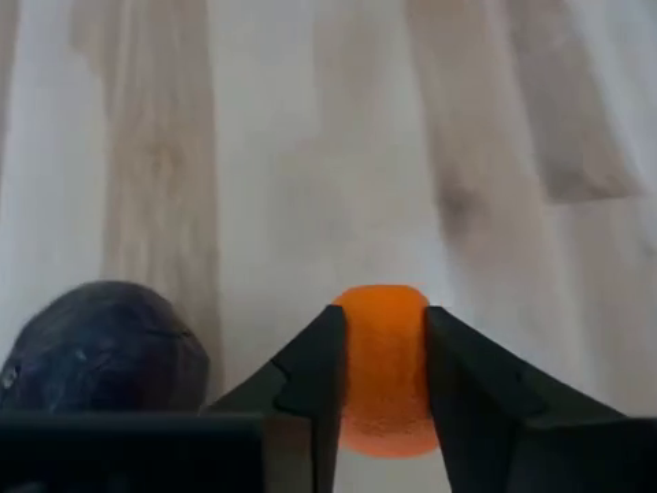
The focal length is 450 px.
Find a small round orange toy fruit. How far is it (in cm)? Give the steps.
Pixel: (382, 369)
Edges: (381, 285), (389, 457)
Size in pixels = √((389 − 381)² + (457 − 285)²) = 172 px
Actual size ≈ 3.8 cm
Distance from the camera = focal length × actual size / size in pixels = 450 × 3.8 / 172 = 9.9 cm
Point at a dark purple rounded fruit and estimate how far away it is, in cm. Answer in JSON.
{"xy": [103, 348], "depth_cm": 11.7}
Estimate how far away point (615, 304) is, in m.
0.166
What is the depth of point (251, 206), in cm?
18.0
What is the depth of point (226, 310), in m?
0.168
